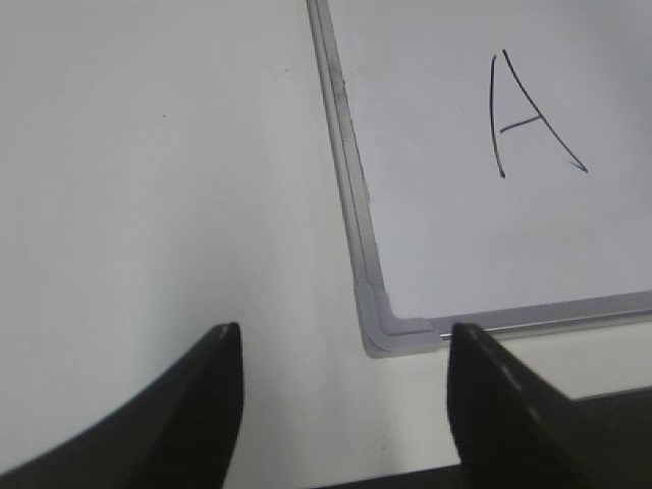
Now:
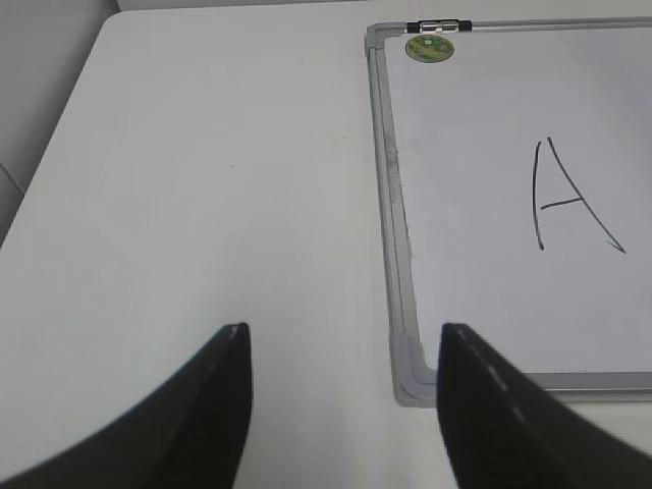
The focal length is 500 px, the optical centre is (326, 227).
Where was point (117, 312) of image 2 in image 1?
[57, 296]
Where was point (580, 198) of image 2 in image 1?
[539, 116]
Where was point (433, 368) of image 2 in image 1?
[402, 318]
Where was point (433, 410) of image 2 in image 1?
[403, 359]
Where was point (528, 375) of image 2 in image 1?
[495, 311]
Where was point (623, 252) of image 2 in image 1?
[586, 171]
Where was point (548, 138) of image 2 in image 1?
[503, 50]
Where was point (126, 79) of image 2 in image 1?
[28, 23]
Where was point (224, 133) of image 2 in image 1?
[150, 78]
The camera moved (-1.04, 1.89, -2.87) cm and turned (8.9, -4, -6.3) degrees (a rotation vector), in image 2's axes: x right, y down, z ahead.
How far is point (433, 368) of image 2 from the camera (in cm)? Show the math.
Match in image 1: (402, 318)
Lens distortion: small
With the camera's turn undone = (402, 318) rotated by (-8.9, 4, 6.3) degrees = (427, 413)
Shift in y = 413 - 368 = 45 px
Pixels from centre = 413 - 227 = 186 px
Depth = (focal length * move down - pixels from centre * move ahead) / shift = (500 * 1.89 - 186 * (-2.87)) / 45 = (945 - (-533.82)) / 45 = 1478.82 / 45 = 32.9 cm
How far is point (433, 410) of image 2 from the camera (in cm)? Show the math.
Match in image 1: (403, 359)
Lens distortion: small
With the camera's turn undone = (403, 359) rotated by (-8.9, 4, 6.3) degrees = (424, 459)
Shift in y = 459 - 410 = 49 px
Pixels from centre = 459 - 227 = 232 px
Depth = (focal length * move down - pixels from centre * move ahead) / shift = (500 * 1.89 - 232 * (-2.87)) / 49 = (945 - (-665.84)) / 49 = 1610.84 / 49 = 32.9 cm
